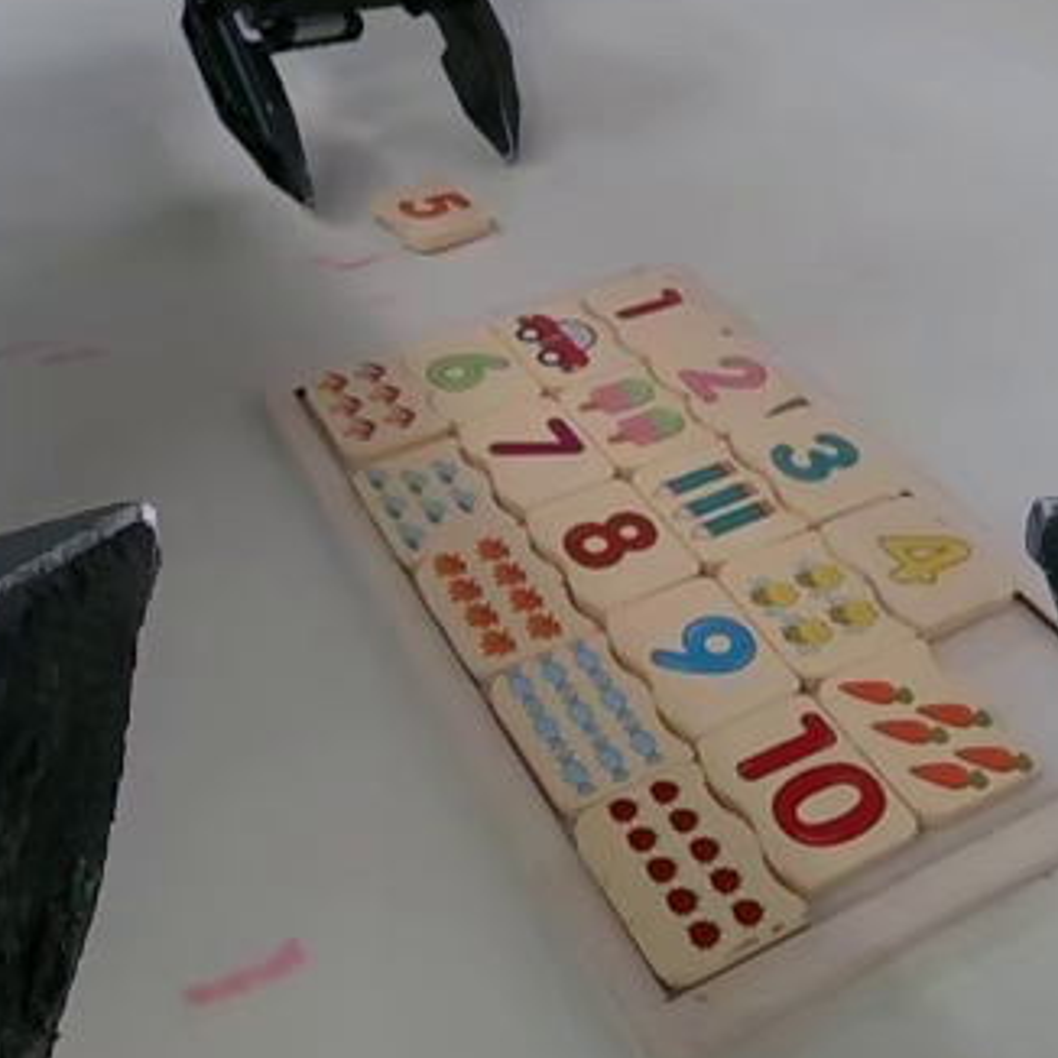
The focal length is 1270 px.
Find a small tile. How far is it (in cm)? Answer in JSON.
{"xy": [585, 728], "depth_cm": 24.4}
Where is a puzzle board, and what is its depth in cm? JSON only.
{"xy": [767, 712], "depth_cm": 24.5}
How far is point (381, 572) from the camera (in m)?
0.284
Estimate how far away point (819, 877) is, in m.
0.217
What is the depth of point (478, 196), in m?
0.411
